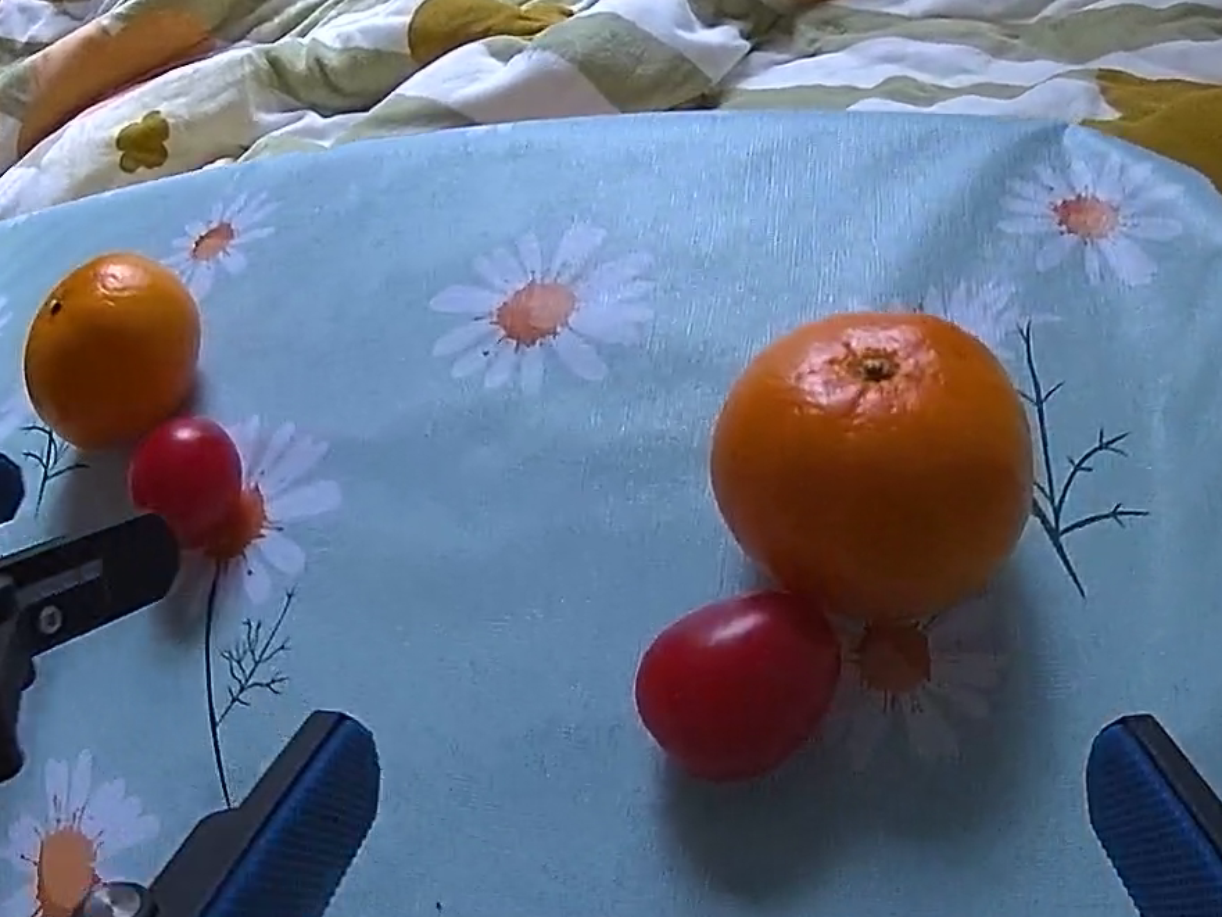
### Width of the oval red tomato at 739,683 please. (Unit: centimetres)
3.5

### How far is the oval red tomato at 739,683 from me, looking through this camera? (Unit: centimetres)
13.4

